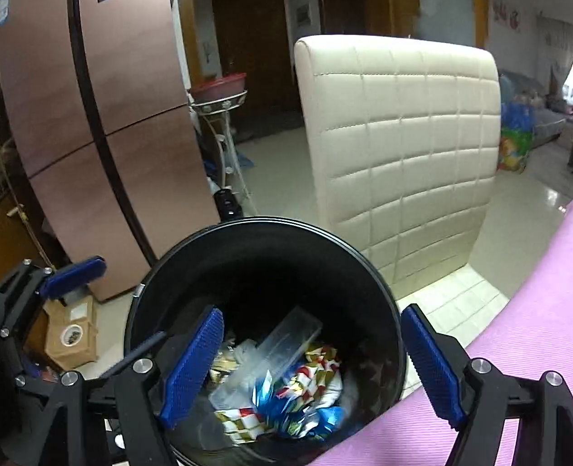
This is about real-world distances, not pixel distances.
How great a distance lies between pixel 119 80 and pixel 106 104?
10.5 centimetres

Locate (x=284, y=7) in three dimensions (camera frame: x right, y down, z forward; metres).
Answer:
(-0.124, -3.220, 3.044)

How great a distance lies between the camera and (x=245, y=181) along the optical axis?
2.226 meters

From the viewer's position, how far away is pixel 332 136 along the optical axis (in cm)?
31.3

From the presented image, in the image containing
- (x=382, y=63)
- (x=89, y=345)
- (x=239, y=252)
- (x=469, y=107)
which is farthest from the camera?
(x=89, y=345)

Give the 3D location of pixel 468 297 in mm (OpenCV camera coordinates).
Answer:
(394, 141, 507)

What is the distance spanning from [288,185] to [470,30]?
248.8cm

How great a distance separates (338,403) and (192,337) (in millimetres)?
267

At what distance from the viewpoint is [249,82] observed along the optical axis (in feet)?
11.445

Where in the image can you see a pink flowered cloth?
(562,335)

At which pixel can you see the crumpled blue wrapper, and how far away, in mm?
(312,421), 264 mm

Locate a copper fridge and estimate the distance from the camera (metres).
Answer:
(99, 85), 0.804 metres

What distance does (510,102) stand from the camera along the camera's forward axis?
5.346ft

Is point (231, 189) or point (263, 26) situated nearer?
point (231, 189)

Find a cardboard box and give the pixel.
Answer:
(71,335)

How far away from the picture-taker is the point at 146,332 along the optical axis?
0.203m

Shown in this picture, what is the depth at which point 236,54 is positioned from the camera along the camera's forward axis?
10.562 ft

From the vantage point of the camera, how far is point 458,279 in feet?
1.814

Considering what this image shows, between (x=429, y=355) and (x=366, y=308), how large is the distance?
15.0 cm

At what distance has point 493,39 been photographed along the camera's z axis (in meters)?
2.261

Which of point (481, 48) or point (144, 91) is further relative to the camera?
point (481, 48)
